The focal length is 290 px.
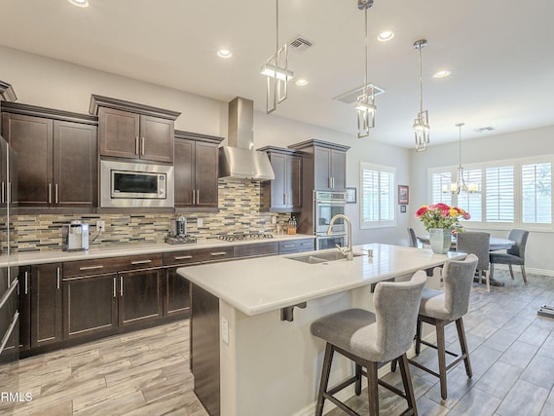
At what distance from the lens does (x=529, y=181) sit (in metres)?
5.88

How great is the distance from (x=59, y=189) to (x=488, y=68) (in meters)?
4.96

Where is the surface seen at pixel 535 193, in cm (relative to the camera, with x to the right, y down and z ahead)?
(516, -29, 581)

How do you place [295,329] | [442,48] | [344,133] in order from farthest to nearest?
[344,133] > [442,48] > [295,329]

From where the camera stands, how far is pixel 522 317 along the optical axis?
3.61 m

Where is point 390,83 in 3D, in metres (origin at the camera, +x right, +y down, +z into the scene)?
(1.50, -1.65, 3.81)

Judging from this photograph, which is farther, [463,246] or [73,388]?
[463,246]

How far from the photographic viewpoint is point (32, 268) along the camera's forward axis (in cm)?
253

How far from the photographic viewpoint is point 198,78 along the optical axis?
3618 millimetres

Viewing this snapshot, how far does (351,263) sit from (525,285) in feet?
15.2

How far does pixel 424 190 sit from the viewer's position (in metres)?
7.61

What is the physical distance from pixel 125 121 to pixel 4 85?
99 centimetres

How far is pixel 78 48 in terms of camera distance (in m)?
2.90

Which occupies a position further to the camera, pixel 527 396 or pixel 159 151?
pixel 159 151

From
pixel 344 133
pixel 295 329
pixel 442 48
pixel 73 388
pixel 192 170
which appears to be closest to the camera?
pixel 295 329

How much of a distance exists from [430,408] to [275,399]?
1.10m

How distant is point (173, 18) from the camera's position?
8.16 feet

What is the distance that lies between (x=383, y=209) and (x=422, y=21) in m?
4.97

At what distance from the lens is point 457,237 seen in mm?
4722

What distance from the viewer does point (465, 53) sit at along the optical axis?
307 cm

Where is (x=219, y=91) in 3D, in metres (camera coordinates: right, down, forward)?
(-0.81, -1.64, 4.01)

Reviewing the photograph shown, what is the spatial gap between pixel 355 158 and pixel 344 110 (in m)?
1.78

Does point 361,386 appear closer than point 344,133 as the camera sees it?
Yes
